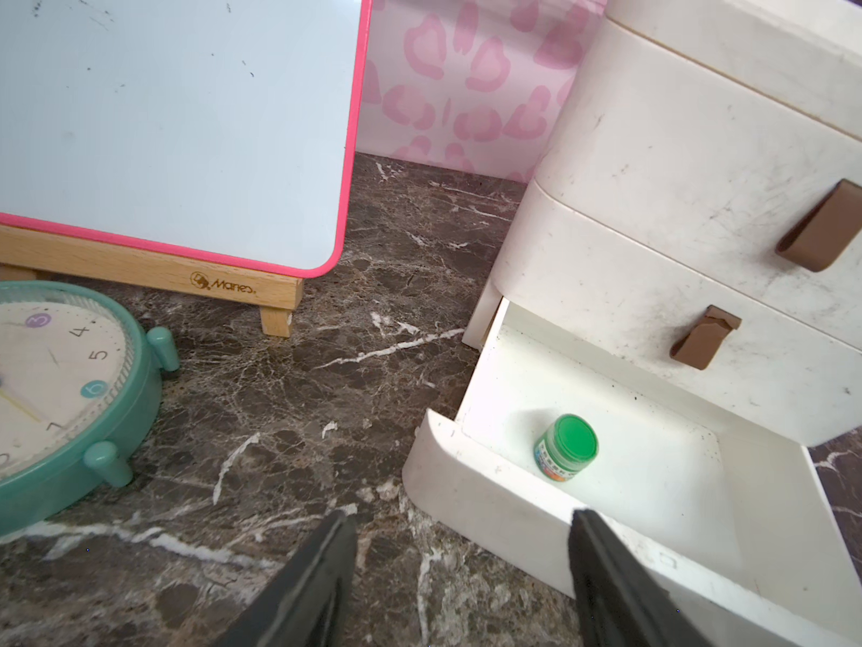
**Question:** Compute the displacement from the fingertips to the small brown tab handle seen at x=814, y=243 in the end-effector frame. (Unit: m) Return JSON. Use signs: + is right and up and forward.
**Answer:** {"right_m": 0.168, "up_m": 0.041, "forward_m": 0.108}

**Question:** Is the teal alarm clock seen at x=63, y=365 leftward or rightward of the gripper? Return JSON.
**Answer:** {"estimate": "left"}

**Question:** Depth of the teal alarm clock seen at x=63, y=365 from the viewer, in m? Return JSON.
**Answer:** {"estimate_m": 0.190}

